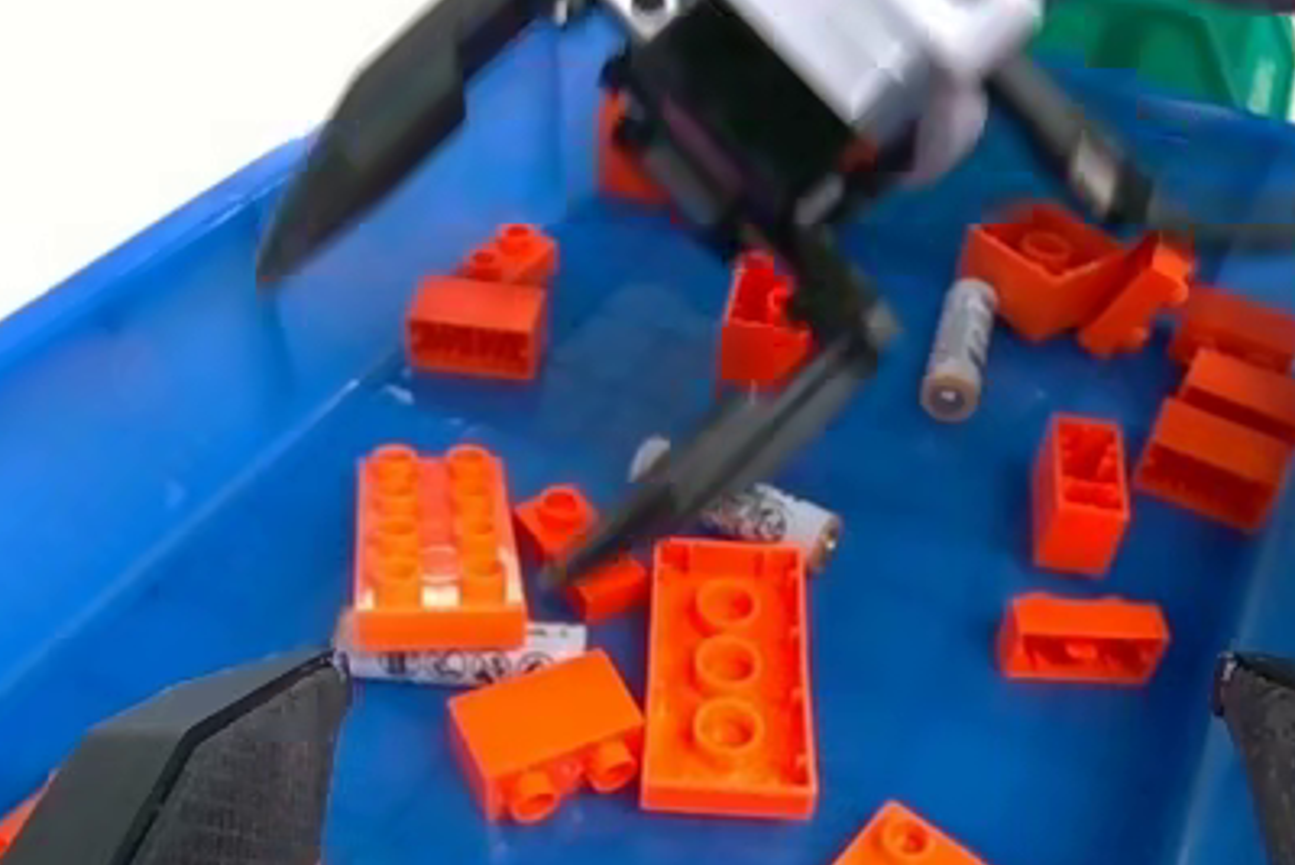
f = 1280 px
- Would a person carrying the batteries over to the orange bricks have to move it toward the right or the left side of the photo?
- left
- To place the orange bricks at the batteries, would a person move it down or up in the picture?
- up
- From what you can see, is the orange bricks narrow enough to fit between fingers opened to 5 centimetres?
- yes
